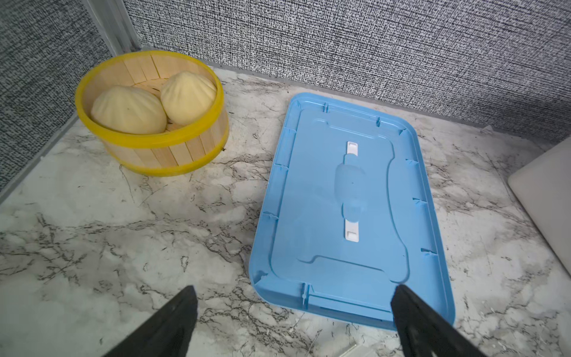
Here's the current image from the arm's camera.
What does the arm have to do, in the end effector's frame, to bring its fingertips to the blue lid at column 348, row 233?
right 7.3 cm, then down 8.6 cm, then forward 14.5 cm
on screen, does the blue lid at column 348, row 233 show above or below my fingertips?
above
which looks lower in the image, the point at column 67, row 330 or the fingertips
the point at column 67, row 330
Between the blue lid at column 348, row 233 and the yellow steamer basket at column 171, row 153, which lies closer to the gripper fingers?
the blue lid
